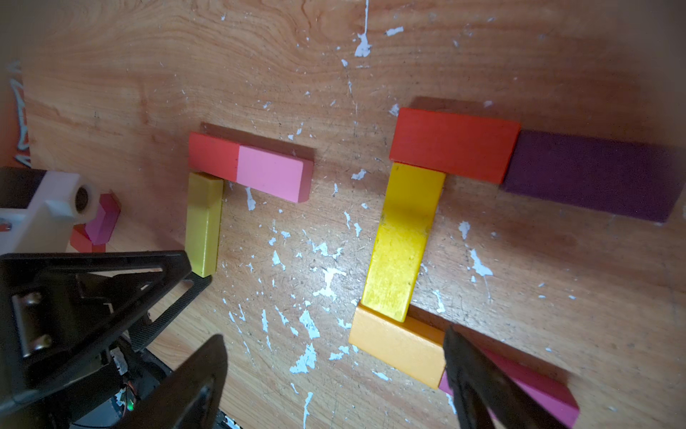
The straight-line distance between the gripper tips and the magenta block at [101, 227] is 36.0 cm.
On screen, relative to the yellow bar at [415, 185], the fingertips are lower.
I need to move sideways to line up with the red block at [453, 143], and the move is 6.2 cm right.
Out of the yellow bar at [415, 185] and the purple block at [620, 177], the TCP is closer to the yellow bar.
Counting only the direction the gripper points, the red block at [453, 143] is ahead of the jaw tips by 6.7 cm.
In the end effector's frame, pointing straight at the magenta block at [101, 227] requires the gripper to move down.
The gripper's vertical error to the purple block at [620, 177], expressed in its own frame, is 5.3 cm up.
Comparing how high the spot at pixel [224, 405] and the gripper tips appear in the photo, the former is lower.
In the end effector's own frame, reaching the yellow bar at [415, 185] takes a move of 4.5 cm right, 3.8 cm up and 6.8 cm forward.
